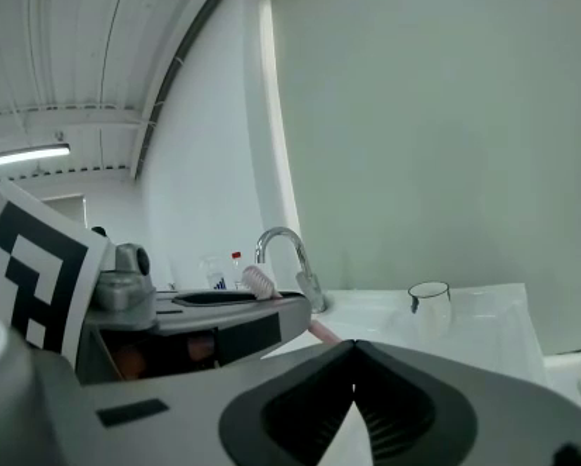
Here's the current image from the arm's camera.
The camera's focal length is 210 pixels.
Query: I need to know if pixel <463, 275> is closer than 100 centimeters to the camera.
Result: Yes.
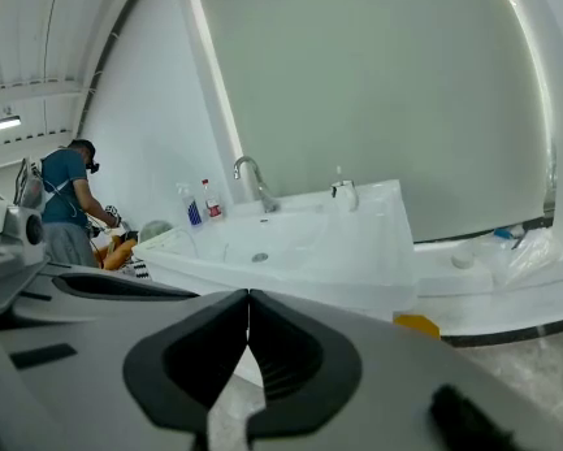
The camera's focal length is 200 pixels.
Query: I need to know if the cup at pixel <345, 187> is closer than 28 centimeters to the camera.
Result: No.
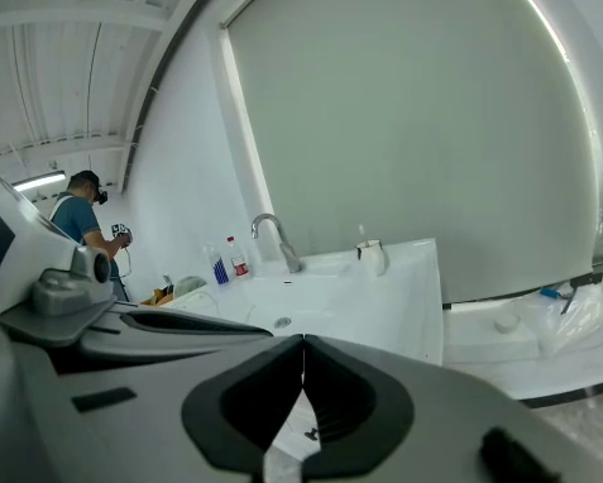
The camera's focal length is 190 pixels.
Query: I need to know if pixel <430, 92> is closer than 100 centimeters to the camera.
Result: Yes.
